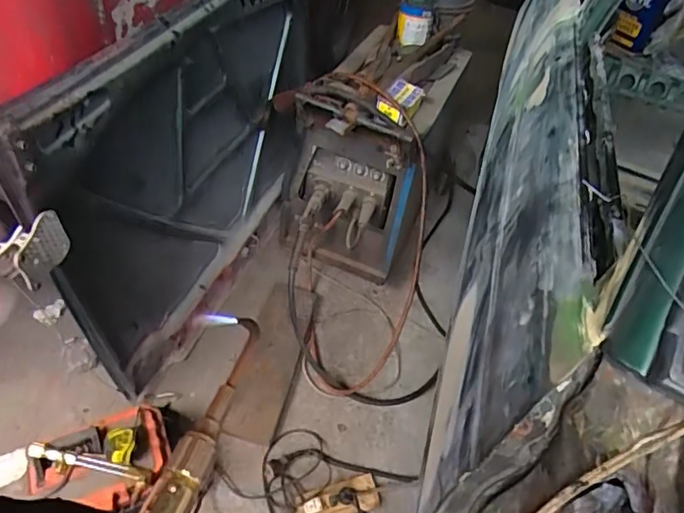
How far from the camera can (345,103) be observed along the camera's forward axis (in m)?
1.307

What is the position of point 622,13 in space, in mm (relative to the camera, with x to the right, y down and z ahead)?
(980, -850, 1838)

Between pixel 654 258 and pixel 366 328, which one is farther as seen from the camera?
pixel 366 328

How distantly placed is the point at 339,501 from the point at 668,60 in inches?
72.09

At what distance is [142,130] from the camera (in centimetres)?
110.7

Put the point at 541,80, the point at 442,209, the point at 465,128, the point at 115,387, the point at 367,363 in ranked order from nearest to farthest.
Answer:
the point at 541,80 → the point at 115,387 → the point at 367,363 → the point at 442,209 → the point at 465,128

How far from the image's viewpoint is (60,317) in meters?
1.609

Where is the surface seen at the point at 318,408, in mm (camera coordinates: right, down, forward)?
(-67, 425, 1540)

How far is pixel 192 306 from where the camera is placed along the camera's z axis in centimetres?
156.8

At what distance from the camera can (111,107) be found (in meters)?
1.023

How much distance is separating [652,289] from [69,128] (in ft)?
3.156

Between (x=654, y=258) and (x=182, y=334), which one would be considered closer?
(x=654, y=258)

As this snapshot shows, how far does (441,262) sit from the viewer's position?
186.2 centimetres

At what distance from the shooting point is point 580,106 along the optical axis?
0.793 m

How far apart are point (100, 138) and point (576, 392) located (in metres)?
0.925

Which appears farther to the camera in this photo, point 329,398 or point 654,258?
point 329,398

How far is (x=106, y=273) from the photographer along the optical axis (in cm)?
124.6

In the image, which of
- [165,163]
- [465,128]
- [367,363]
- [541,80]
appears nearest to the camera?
[541,80]

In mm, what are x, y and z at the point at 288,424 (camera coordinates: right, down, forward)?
(-147, 458, 1502)

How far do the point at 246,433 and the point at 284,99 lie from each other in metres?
0.901

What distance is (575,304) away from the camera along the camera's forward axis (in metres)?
0.510

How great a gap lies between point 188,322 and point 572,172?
1.155 m

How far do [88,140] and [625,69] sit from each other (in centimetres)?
181.0
